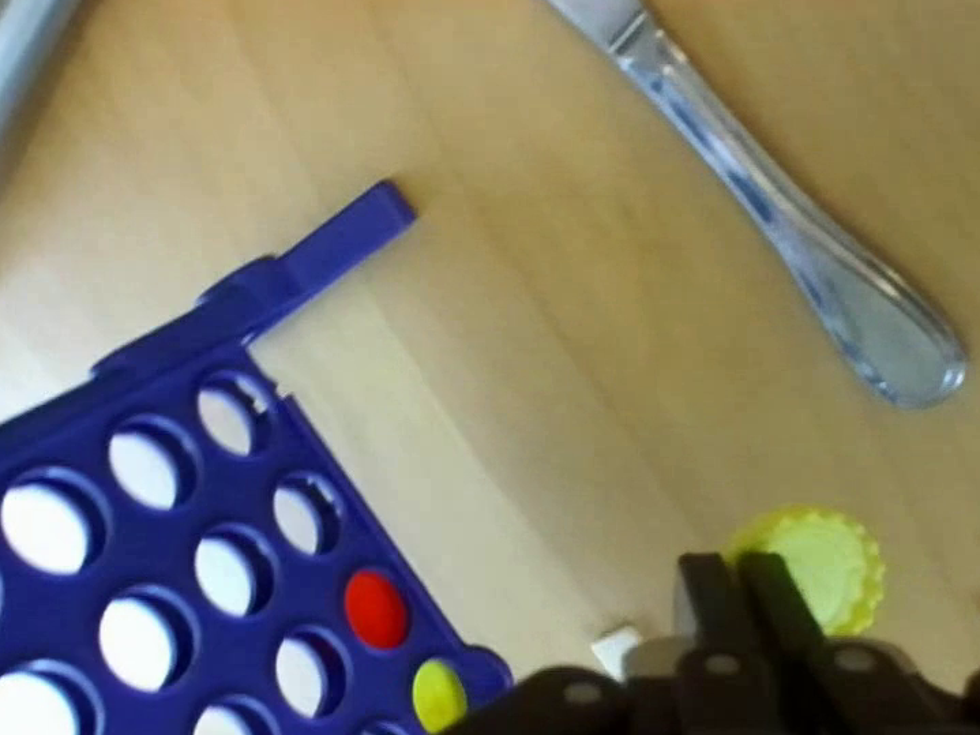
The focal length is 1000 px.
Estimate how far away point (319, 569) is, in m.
0.286
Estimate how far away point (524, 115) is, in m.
0.274
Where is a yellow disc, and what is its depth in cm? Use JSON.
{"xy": [826, 548], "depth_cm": 16.3}
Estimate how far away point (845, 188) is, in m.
0.248
